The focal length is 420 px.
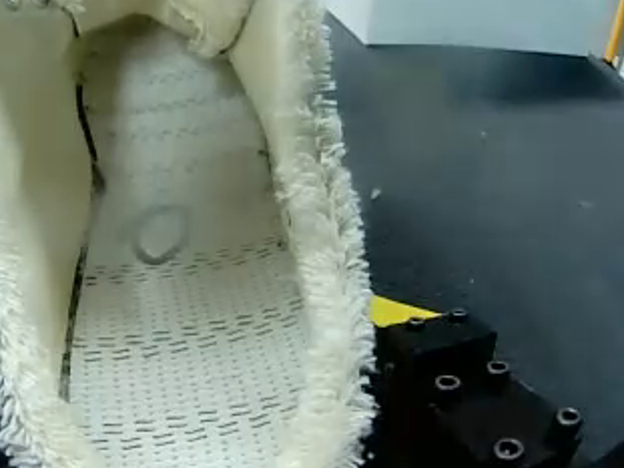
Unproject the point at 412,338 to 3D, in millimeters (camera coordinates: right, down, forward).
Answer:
(21, 22, 85)

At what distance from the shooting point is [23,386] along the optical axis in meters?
0.06

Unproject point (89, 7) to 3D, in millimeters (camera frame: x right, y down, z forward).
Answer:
(-76, -80, 119)

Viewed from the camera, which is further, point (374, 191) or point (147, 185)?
point (374, 191)

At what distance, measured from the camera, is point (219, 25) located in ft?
0.41

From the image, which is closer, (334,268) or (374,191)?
(334,268)

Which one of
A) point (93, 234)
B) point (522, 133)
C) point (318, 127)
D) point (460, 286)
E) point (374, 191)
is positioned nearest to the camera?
point (318, 127)

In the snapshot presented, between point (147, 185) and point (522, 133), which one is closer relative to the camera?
point (147, 185)

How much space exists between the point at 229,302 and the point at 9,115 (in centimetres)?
7.5

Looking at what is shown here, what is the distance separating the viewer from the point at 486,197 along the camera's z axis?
0.18 m

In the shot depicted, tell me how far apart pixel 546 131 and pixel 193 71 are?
209 mm

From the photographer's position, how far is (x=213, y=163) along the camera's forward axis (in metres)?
0.14

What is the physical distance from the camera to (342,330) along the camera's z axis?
0.08 metres

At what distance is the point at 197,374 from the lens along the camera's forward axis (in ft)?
0.32

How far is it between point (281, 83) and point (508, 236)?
0.12 m

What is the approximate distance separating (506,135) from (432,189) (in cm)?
7.9

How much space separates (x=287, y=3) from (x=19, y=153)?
7.1 centimetres

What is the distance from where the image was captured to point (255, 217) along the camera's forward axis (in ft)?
0.44

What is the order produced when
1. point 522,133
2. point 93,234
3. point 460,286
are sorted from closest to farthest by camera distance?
point 93,234 → point 460,286 → point 522,133

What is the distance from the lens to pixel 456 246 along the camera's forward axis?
156 mm

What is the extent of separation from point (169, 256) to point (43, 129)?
0.172ft

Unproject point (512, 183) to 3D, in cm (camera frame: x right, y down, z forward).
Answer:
(9.8, -1.8, 18.7)

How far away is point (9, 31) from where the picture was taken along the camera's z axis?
8.1 cm
